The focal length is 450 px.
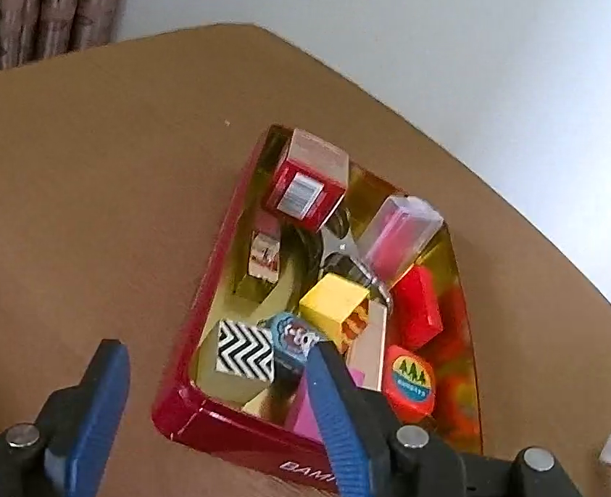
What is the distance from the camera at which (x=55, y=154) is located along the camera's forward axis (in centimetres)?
28.5

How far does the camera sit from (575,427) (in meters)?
0.381

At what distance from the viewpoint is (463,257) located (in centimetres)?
47.4

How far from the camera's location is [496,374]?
37.1 cm

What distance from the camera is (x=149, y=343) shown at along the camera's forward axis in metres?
0.233

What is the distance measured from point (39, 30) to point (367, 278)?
2.565ft

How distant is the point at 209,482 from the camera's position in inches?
8.55

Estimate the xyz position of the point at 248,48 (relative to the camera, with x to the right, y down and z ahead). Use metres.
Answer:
(-0.074, -0.285, 0.587)

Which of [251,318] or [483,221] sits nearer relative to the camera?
[251,318]

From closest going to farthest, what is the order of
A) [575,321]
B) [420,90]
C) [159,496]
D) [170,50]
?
[159,496] < [170,50] < [575,321] < [420,90]

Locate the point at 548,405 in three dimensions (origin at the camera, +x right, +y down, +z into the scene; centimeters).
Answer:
(25.1, 15.5, 38.1)

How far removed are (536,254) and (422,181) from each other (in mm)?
225

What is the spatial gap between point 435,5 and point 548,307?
0.451 metres

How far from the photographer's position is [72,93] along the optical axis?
33.9 centimetres

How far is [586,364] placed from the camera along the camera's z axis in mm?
479

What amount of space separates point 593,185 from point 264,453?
26.15 inches

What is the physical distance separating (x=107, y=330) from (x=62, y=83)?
255mm

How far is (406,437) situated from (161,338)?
184 millimetres

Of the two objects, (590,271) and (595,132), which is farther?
(590,271)

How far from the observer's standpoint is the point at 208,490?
0.723 ft

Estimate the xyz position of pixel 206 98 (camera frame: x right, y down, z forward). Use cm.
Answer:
(-9.9, -15.6, 43.6)

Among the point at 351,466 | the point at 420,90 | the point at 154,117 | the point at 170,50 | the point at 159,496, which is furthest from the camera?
the point at 420,90
